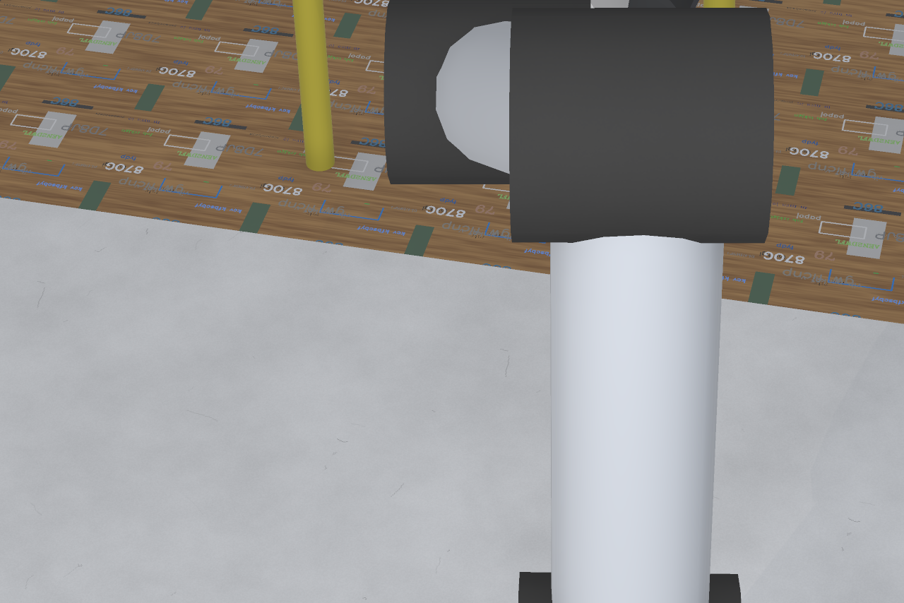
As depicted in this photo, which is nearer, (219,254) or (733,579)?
(733,579)

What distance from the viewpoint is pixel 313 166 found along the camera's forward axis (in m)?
2.524

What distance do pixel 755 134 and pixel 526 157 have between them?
6.7 cm

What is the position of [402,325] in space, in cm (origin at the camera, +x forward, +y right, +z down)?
(124.2, -2.4, 1.2)

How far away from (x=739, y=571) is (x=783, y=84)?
1.545 metres

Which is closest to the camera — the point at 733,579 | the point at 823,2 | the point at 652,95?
the point at 652,95

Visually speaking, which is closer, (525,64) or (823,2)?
(525,64)

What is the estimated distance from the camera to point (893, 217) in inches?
96.39

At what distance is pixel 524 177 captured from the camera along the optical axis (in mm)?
774

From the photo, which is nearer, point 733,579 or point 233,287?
point 733,579

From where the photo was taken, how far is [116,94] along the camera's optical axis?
103.52 inches

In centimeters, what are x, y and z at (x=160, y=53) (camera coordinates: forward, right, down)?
(268.1, -29.8, -25.4)

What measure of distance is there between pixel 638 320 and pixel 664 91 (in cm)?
8.0

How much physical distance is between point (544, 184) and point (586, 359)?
0.076 meters

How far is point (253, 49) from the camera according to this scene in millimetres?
2682

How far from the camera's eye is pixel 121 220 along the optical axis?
130.8 centimetres

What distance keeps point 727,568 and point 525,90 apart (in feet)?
1.320

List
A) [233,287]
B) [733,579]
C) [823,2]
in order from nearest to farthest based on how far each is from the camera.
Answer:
[733,579] < [233,287] < [823,2]

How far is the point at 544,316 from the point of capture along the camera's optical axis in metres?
1.244

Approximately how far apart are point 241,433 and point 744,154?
0.471 meters

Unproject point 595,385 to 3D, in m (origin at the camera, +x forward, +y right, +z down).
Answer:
(0.830, 0.045, 0.027)

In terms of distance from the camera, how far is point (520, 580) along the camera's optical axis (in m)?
0.924

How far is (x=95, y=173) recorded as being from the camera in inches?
99.76
